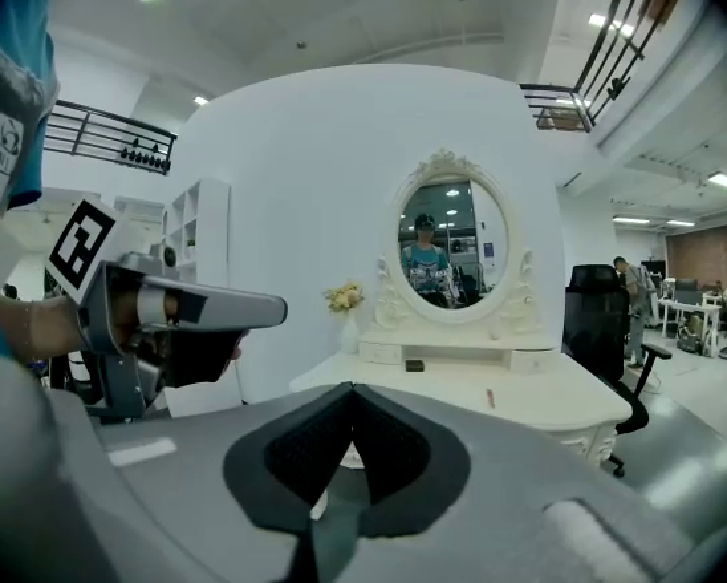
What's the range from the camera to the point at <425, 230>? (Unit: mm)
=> around 821 millimeters
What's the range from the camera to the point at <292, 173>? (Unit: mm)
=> around 1043 millimeters
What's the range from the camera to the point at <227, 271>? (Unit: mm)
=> around 1336 millimeters
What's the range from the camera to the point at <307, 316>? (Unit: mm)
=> around 1056 millimeters
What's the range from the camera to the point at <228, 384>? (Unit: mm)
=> around 1359 millimeters
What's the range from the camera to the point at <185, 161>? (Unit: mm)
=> around 1773 millimeters
